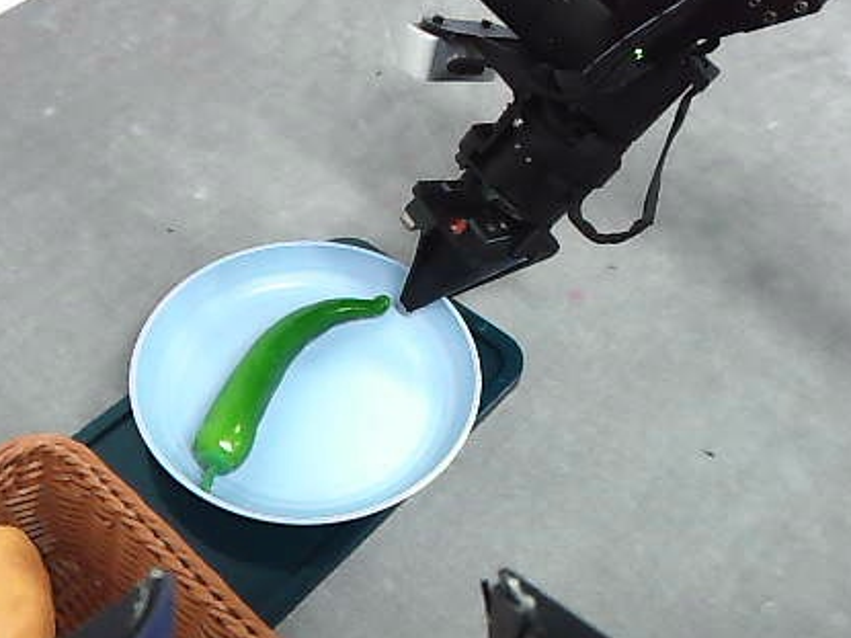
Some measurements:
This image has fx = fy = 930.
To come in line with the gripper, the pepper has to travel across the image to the right.
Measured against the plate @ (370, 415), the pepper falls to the left in the image.
